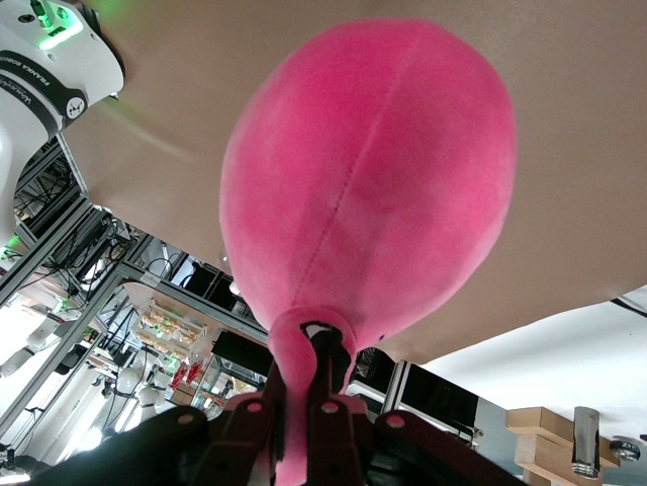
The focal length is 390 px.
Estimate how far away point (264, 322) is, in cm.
16.3
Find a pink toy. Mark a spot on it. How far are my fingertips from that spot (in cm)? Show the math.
Where the fingertips would meet: at (301, 395), depth ≈ 16.4 cm
Pink toy: at (369, 169), depth ≈ 15.4 cm
Forward = object depth - fingertip depth = 15.4 - 16.4 = -1.0 cm
Right of the fingertips ≈ 2.7 cm
Down from the fingertips ≈ -9.3 cm
Total distance = √(forward² + right² + down²) = √((-1.0)² + 2.7² + (-9.3)²) = 9.7 cm
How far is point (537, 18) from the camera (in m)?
0.387
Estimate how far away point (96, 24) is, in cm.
62.6
